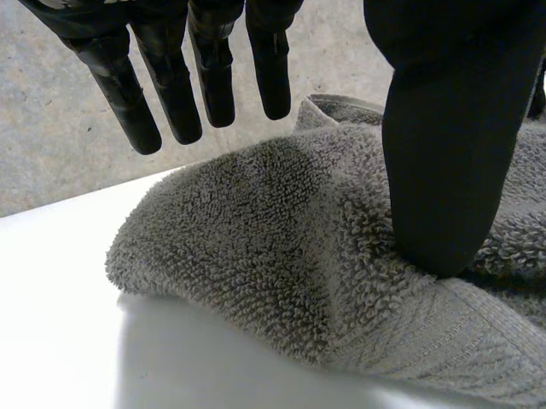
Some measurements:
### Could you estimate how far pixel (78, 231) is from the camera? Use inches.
Around 16.7 in.

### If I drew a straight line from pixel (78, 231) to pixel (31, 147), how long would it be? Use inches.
Around 8.2 in.

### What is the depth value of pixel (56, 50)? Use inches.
Around 19.9 in.

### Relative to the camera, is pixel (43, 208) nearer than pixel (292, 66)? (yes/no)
Yes.

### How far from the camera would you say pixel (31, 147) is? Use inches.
Around 20.6 in.

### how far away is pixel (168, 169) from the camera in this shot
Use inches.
Around 23.7 in.

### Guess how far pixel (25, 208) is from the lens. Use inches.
Around 21.2 in.

